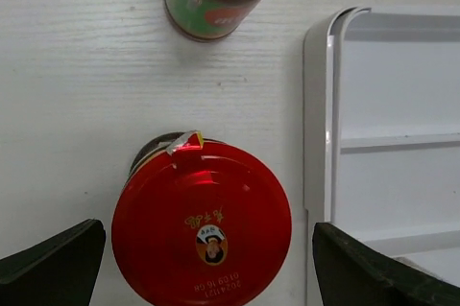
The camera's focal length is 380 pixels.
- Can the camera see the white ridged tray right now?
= yes
